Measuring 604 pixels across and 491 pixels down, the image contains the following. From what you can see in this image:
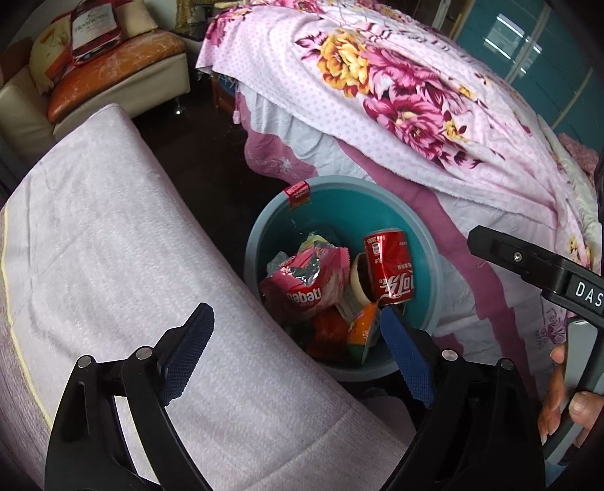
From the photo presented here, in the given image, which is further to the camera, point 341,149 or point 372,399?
point 341,149

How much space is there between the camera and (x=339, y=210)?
1.060 feet

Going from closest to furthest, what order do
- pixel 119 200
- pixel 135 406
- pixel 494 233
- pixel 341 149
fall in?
pixel 135 406 → pixel 494 233 → pixel 119 200 → pixel 341 149

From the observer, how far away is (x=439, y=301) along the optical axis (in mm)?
233

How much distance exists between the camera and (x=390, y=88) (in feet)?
0.764

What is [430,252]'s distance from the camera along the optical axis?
262 mm

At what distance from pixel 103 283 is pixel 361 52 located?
1.357 feet

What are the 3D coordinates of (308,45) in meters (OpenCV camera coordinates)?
(0.021, -0.323, 0.271)

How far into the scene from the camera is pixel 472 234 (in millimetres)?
117

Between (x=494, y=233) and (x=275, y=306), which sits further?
(x=275, y=306)

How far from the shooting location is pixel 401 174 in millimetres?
269

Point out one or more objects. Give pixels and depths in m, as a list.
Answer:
- pink snack wrapper (302,287): 0.211 m
- teal trash bin (424,242): 0.269 m
- red cola can (391,272): 0.267 m

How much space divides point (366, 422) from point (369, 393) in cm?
19.9

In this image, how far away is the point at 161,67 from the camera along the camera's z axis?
0.602 meters

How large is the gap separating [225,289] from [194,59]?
1.220 metres

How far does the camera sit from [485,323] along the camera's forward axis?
0.978 feet

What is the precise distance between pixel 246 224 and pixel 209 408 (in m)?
0.696

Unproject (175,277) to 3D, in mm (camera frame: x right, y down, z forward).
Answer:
(-87, 23, 151)
